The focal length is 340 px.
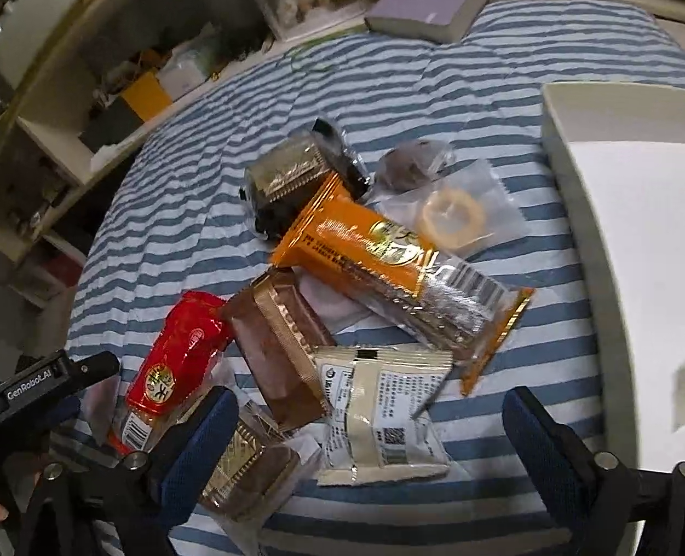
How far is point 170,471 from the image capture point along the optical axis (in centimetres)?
6.4

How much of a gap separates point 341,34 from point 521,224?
0.347 m

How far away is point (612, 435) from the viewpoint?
0.319 ft

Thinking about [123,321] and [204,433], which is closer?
[204,433]

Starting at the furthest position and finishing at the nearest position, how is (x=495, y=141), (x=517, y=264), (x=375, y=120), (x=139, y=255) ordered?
1. (x=139, y=255)
2. (x=375, y=120)
3. (x=495, y=141)
4. (x=517, y=264)

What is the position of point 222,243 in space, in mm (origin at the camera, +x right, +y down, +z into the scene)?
(-92, -27, 247)

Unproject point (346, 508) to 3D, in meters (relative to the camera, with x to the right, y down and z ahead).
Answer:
(0.000, 0.114, 0.140)

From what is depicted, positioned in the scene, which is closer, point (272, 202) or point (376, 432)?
point (376, 432)

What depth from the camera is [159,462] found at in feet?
0.215

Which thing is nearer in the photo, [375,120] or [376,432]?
[376,432]

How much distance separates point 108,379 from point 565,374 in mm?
264

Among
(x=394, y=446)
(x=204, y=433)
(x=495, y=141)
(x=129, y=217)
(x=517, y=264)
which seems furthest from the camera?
(x=129, y=217)

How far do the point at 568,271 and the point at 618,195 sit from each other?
69 mm

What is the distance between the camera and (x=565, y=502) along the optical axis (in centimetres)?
5.6

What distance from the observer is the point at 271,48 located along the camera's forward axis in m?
0.434

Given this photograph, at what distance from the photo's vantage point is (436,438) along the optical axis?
14.1cm

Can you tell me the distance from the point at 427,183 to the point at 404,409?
12.8 cm

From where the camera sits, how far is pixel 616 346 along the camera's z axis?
10.0cm

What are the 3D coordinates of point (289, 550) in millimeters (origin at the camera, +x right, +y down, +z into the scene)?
(-32, 145, 136)

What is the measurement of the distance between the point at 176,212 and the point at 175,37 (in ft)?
1.921

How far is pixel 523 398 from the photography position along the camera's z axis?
9.1 cm

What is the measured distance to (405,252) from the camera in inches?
6.23

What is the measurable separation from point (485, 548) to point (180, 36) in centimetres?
90.9
